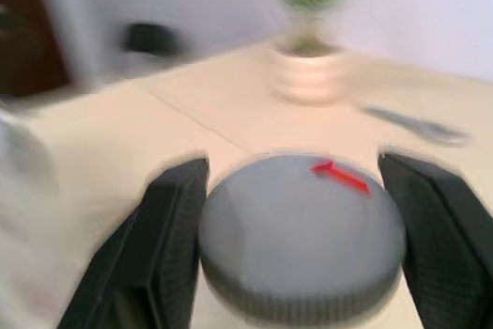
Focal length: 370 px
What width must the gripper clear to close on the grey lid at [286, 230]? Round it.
4 cm
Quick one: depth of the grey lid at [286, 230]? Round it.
8 cm
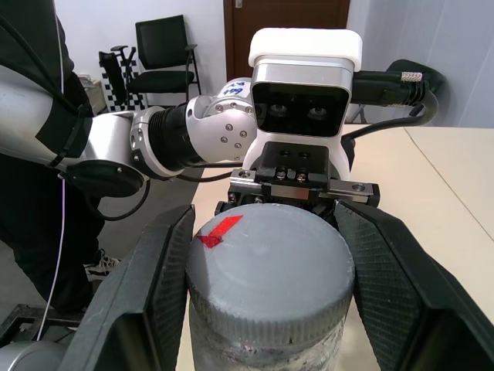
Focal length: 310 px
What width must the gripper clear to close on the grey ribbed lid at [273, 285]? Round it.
4 cm
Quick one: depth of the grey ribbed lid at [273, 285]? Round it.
7 cm
